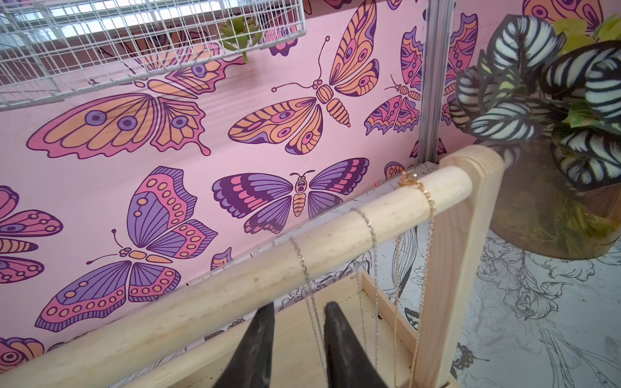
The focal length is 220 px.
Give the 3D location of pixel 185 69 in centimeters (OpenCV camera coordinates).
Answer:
(-17.6, -17.3, 33.5)

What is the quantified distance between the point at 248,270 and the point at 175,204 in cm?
37.3

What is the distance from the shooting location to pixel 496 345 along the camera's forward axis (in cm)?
24.7

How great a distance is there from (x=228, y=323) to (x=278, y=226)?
1.403 ft

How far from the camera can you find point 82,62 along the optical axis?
0.935 ft

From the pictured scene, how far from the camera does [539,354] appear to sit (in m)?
0.234

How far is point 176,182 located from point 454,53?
24.85 inches

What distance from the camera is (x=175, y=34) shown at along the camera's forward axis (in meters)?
0.317

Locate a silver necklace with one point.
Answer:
[300, 259]

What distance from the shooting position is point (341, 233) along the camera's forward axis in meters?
0.086

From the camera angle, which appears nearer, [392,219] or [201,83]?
[392,219]

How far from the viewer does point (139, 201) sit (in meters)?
0.368

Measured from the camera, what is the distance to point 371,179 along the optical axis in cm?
58.3

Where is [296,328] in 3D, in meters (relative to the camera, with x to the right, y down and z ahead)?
(-0.005, 0.182, 0.305)

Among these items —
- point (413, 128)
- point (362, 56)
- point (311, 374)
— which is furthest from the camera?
point (413, 128)

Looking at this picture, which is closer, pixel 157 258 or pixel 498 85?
pixel 498 85

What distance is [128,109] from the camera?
32.3 cm

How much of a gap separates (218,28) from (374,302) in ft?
1.325
